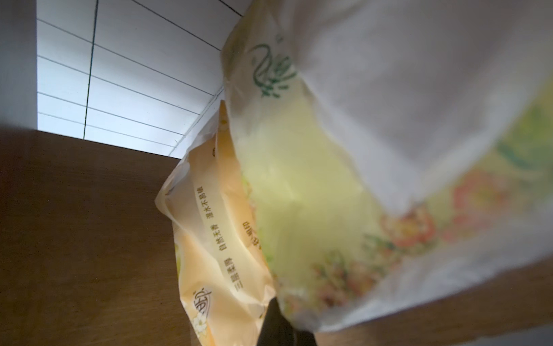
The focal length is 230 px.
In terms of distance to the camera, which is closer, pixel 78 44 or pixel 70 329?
pixel 70 329

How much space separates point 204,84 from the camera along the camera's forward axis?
394 millimetres

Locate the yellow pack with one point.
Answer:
(314,194)

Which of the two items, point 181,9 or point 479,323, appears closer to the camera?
point 479,323

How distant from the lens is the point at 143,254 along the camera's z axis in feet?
0.80

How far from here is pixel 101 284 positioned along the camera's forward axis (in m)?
0.21

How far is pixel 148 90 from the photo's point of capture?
0.41m

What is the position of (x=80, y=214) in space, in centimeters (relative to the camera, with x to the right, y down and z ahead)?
(-19.3, 3.9, 23.5)

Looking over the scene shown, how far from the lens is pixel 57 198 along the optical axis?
233 mm

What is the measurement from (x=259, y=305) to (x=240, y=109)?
0.09 metres

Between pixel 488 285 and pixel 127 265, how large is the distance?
0.894 feet

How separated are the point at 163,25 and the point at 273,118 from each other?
0.31 m

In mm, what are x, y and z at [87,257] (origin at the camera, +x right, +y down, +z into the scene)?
(-174, 73, 217)

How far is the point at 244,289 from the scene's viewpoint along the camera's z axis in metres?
0.11

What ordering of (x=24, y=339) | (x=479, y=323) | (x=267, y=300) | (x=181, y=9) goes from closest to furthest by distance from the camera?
(x=479, y=323)
(x=267, y=300)
(x=24, y=339)
(x=181, y=9)

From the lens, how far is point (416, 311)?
76 mm

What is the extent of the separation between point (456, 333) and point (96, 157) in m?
0.34

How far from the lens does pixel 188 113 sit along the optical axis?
460mm
